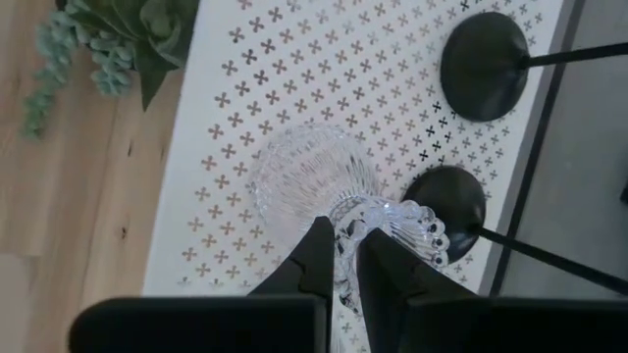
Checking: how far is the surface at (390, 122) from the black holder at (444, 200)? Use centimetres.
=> about 5.8 cm
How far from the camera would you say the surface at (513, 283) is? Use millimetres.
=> about 1742 mm
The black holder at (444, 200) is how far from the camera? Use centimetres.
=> about 19.5 cm
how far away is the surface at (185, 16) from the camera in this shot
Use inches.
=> about 7.2 in
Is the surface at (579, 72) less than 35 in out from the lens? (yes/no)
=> no
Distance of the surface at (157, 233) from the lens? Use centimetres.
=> about 15.7 cm
